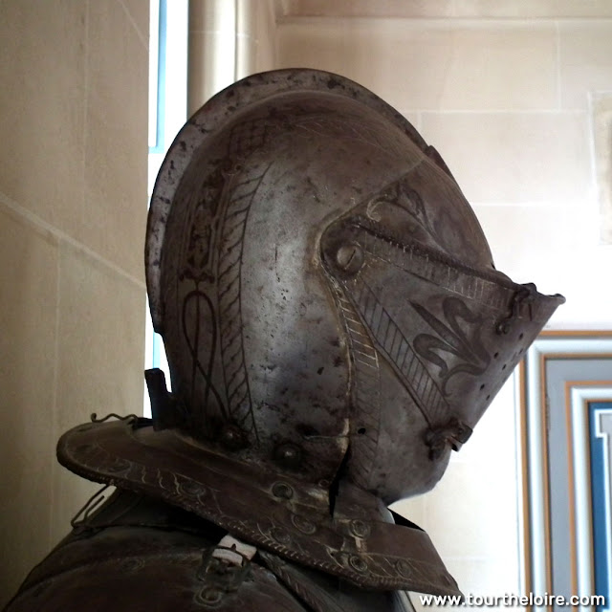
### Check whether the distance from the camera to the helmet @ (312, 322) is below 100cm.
yep

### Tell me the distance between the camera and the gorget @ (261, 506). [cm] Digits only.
83.4

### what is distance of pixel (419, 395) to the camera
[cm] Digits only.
90.6

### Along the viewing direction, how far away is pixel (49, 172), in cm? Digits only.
98.6

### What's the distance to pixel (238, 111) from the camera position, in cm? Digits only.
96.3

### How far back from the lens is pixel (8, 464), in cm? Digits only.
90.2

